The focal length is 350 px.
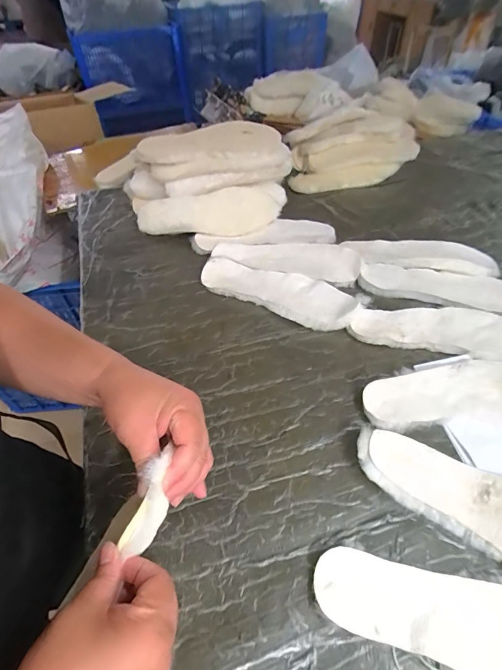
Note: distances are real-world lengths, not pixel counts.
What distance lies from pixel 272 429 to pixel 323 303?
0.224 meters

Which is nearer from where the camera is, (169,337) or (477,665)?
(477,665)

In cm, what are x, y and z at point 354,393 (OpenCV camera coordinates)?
(14.4, 8.1, 49.4)

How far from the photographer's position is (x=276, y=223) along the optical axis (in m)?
0.724

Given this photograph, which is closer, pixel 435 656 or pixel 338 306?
pixel 435 656

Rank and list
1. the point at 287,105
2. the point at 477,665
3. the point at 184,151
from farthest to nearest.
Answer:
the point at 287,105 > the point at 184,151 > the point at 477,665

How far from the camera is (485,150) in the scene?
94.1 centimetres

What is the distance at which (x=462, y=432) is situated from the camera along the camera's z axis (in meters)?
0.442

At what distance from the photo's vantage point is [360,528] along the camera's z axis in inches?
15.03

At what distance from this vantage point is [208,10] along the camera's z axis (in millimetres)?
2050

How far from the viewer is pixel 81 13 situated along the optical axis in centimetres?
197.6

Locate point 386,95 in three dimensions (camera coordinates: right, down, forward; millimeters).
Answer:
(418, -738, 1095)

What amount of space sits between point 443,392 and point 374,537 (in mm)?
200

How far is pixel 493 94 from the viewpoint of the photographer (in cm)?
118.1

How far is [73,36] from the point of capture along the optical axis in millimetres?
2027

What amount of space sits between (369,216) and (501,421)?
0.543 meters

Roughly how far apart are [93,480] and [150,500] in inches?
6.77

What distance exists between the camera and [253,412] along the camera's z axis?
0.472 metres

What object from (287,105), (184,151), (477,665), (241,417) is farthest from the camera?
(287,105)

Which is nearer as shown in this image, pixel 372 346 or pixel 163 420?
pixel 163 420

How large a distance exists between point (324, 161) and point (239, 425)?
0.690 m

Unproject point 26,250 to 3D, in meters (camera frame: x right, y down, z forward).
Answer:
(-0.519, -0.196, 0.821)

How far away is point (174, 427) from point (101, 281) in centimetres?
43.6
